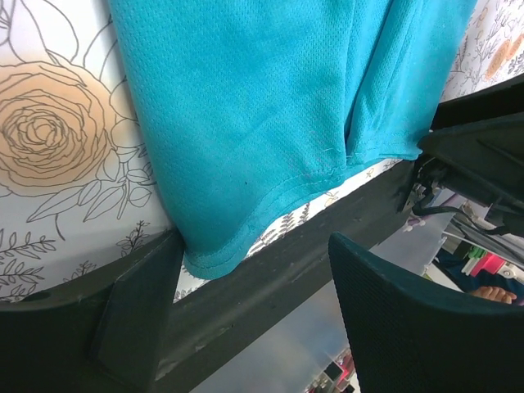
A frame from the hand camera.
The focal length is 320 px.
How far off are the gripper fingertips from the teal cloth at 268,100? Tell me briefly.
The gap between the jaw tips and the teal cloth at 268,100 is about 6.2 centimeters.
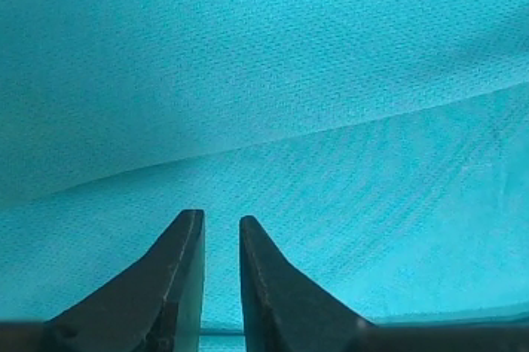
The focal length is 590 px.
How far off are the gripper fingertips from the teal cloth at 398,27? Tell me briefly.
The gap between the jaw tips and the teal cloth at 398,27 is about 7.7 centimeters.
